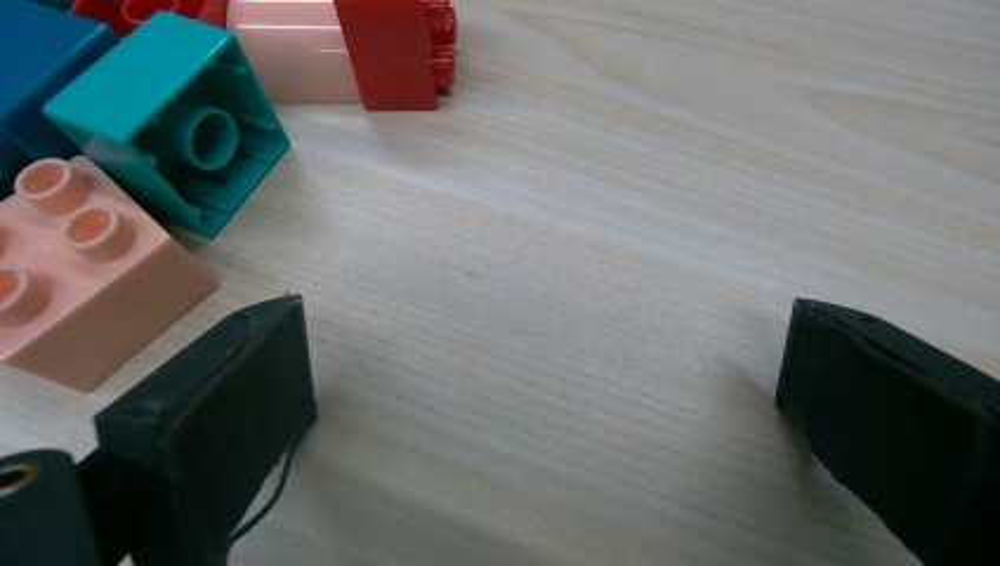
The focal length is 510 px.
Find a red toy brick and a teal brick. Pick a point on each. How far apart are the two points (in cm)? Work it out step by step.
Red toy brick: pixel (402, 31), depth ≈ 11.4 cm
Teal brick: pixel (163, 112), depth ≈ 9.7 cm
Gap in the image plane ≈ 4.8 cm
Depth gap = 11.4 - 9.7 = 1.7 cm
Total distance = sqrt(gap in the image plane^2 + depth gap^2) = sqrt(4.8^2 + 1.7^2) = 5.1 cm
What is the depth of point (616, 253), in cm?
11.5
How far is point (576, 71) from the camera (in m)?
0.142
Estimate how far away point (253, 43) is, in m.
0.124
